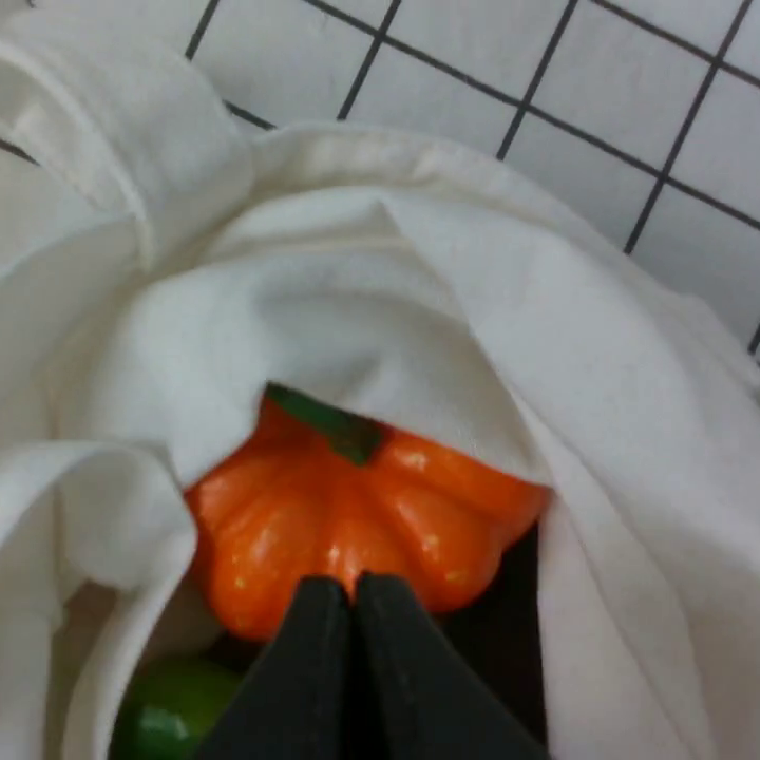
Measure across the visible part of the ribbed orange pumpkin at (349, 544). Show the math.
Real size: about 6.5 cm
Edge pixels: (193, 487), (480, 592)
Size in the image = sqrt((480 - 193)^2 + (592 - 487)^2) = 306 px
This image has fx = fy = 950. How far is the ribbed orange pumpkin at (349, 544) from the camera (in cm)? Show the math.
Depth = focal length * real size / size in the image = 950 * 6.5 / 306 = 20.2 cm
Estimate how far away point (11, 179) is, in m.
0.267
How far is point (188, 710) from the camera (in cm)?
20.3
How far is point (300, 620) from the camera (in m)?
0.104
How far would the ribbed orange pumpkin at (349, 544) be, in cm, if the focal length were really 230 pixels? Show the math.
Depth = focal length * real size / size in the image = 230 * 6.5 / 306 = 4.9 cm
